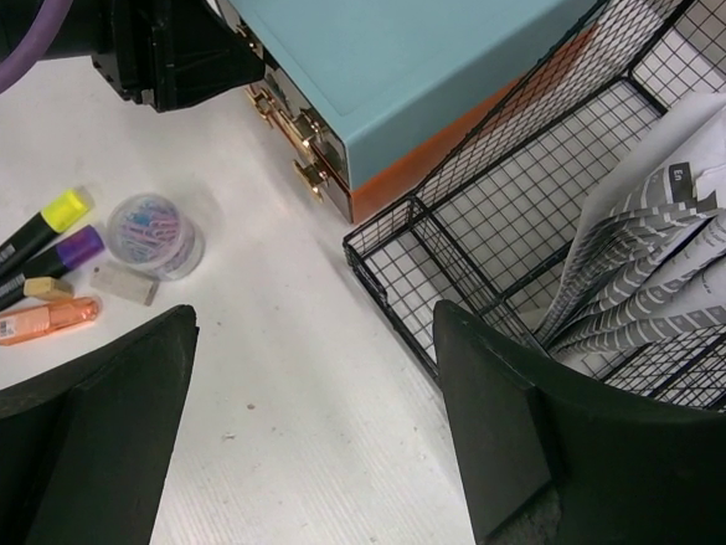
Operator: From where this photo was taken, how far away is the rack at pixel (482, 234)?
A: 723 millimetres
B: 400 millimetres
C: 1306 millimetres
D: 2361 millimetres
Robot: B: 400 millimetres
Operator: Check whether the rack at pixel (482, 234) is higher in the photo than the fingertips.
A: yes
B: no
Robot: A: yes
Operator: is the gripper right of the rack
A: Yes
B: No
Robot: B: No
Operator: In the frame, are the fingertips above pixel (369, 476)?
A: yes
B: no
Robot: A: yes
